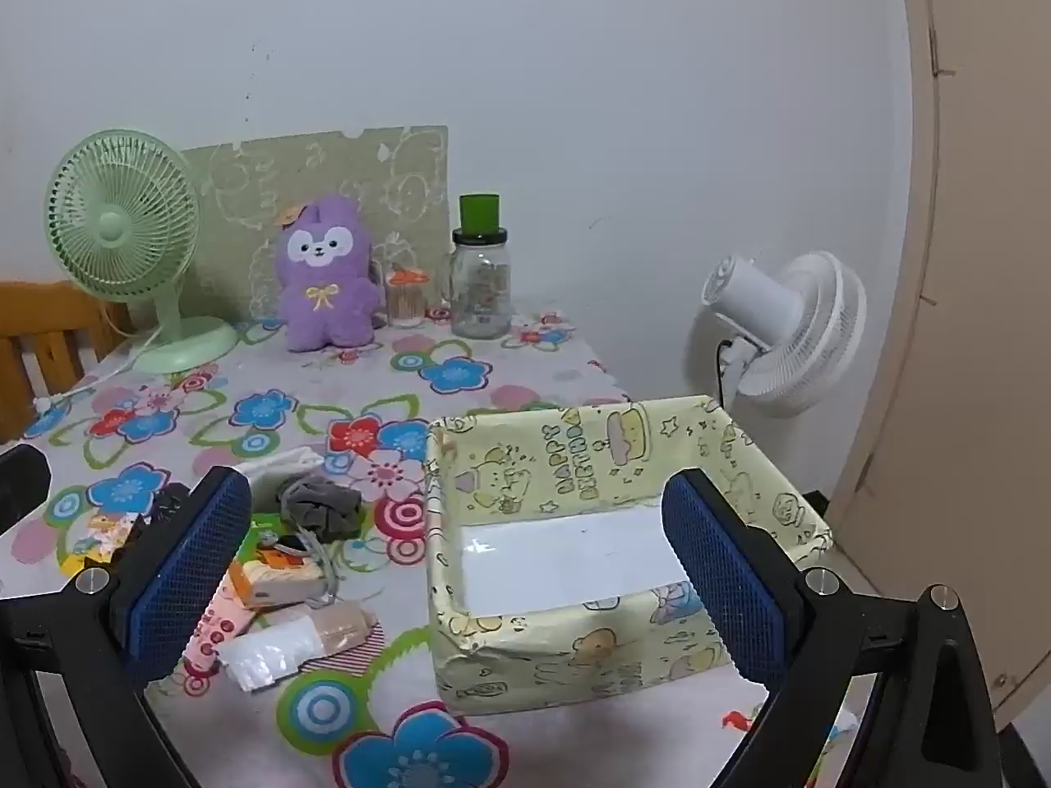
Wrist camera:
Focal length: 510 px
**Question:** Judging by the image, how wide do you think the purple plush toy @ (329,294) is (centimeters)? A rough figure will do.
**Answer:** approximately 13 centimeters

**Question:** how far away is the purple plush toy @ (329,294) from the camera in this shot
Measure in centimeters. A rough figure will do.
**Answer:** approximately 64 centimeters

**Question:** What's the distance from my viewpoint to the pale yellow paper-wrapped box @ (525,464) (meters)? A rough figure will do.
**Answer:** approximately 0.31 meters

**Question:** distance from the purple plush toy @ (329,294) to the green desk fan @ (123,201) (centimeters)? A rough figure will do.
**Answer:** approximately 29 centimeters

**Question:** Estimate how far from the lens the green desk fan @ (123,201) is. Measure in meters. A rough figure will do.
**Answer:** approximately 0.48 meters

